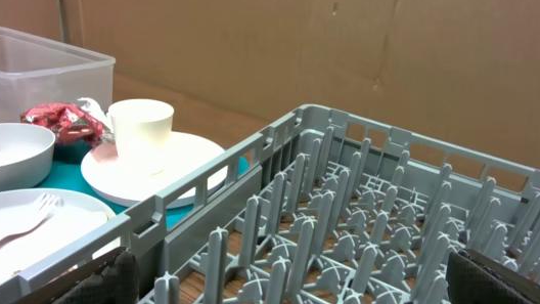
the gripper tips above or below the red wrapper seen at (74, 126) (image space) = below
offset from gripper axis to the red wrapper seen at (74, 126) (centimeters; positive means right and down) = (-28, 8)
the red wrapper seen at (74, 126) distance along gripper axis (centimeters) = 31
